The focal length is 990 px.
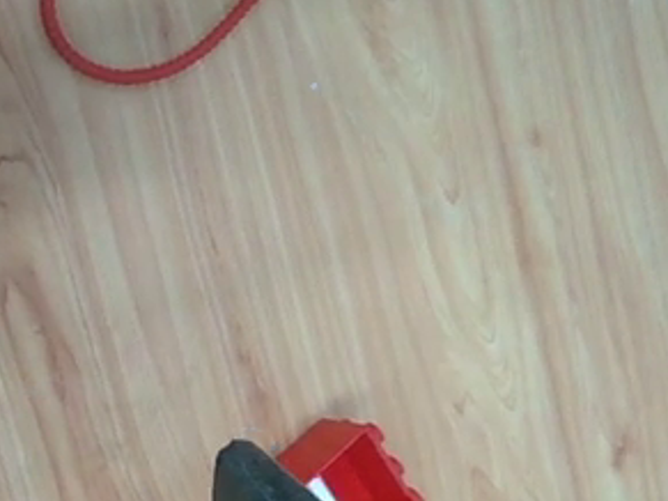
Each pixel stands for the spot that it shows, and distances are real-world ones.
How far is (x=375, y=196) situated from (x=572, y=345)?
0.402 ft

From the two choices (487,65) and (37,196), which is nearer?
(37,196)

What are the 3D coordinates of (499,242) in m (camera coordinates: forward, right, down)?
(0.459, 0.068, -0.003)

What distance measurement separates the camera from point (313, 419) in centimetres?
40.2

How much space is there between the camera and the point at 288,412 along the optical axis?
1.300 ft

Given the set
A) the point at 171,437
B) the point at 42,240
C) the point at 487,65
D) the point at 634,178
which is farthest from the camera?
the point at 634,178

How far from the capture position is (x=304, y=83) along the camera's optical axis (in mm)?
410

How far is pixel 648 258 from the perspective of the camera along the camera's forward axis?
0.51 m

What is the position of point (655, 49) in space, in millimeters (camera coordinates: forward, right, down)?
(516, 144, -92)

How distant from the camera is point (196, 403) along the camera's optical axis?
1.229 ft

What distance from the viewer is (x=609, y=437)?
48.7 cm

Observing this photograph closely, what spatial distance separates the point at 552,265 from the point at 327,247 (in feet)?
0.38

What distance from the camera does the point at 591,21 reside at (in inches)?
19.48

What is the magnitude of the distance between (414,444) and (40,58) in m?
0.22

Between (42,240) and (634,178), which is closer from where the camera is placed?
(42,240)

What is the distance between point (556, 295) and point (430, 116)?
0.333ft

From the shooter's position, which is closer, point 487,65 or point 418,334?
point 418,334

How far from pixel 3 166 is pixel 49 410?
0.09m

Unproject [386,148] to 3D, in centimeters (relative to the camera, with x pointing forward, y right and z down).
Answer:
(43.0, 1.9, -4.2)

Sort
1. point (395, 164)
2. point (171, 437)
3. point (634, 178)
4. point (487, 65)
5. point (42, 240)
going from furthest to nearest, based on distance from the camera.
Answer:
1. point (634, 178)
2. point (487, 65)
3. point (395, 164)
4. point (171, 437)
5. point (42, 240)

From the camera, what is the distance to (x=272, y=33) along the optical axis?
40.3 cm

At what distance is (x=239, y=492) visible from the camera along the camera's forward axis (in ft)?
0.37

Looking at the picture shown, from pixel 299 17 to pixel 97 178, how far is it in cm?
11.0
